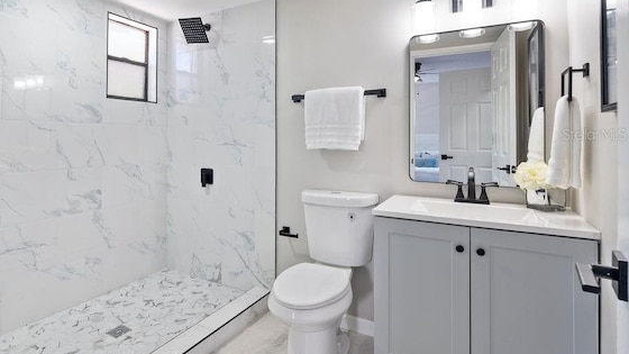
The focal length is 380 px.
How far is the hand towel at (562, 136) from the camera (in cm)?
153.6
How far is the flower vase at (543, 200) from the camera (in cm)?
185.0
